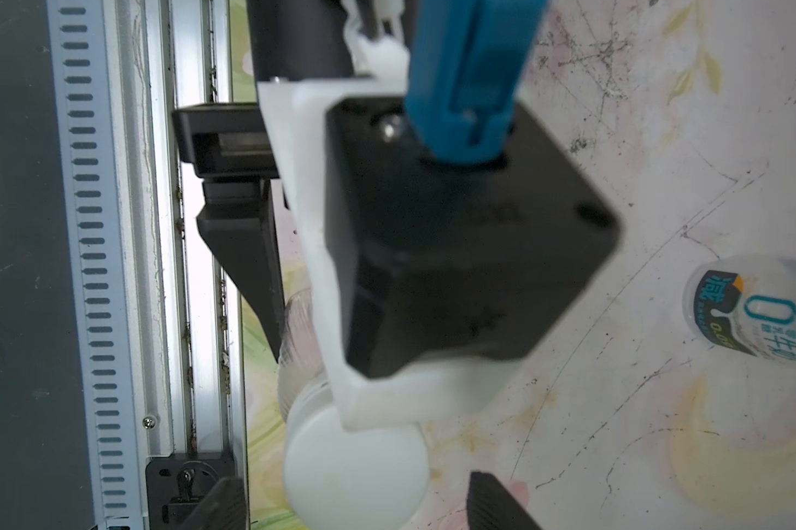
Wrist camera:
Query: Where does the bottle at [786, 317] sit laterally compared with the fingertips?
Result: right 27.0 cm
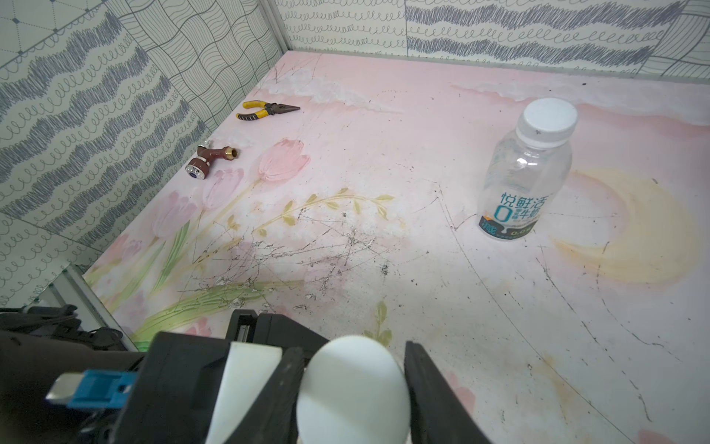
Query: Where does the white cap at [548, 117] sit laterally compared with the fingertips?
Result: right 16.1 cm
